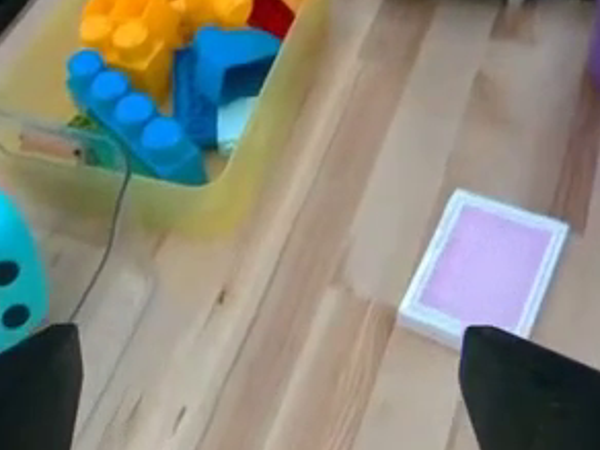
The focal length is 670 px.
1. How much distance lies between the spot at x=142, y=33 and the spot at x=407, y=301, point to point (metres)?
I'd say 0.263 m.
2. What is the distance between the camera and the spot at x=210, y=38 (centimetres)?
Roughly 47.9 cm.
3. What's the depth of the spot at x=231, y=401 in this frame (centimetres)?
Somewhere near 37.1 cm.
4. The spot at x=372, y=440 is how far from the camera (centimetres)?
It's roughly 35.5 cm from the lens.
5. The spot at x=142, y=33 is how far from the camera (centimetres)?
About 46.8 cm.
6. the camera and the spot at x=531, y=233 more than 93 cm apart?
No
